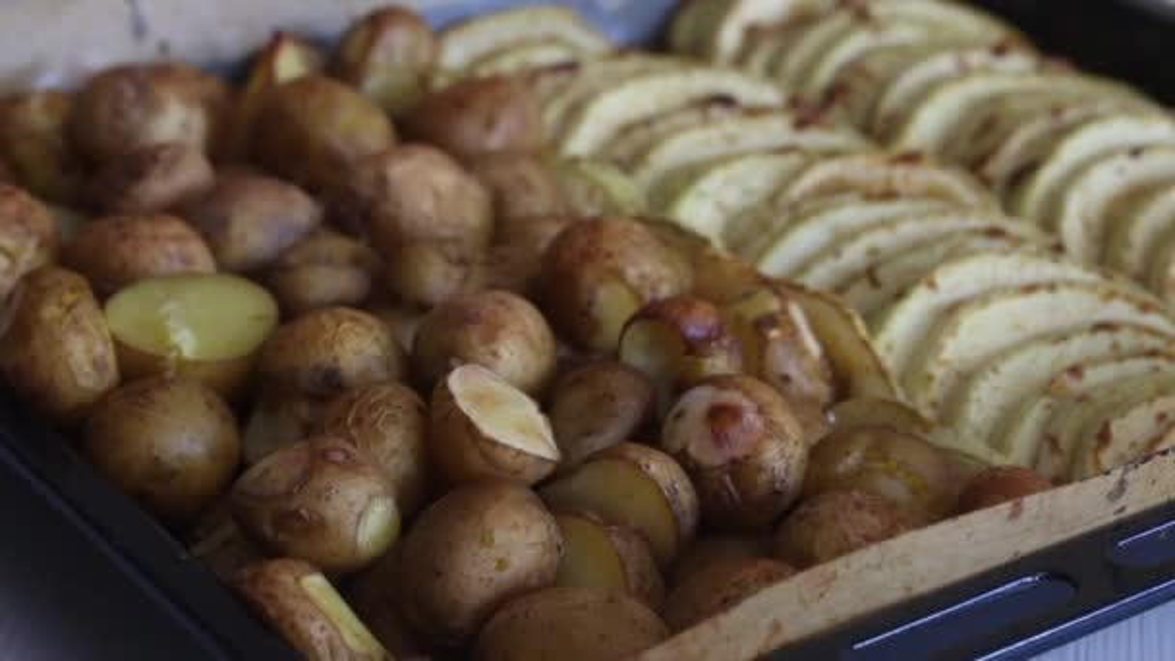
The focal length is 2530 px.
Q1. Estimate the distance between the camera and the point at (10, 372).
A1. About 698 millimetres

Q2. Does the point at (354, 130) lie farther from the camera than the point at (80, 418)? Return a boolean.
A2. True

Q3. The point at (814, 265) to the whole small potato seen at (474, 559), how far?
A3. About 253 millimetres

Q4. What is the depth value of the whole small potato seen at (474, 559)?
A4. About 613 millimetres

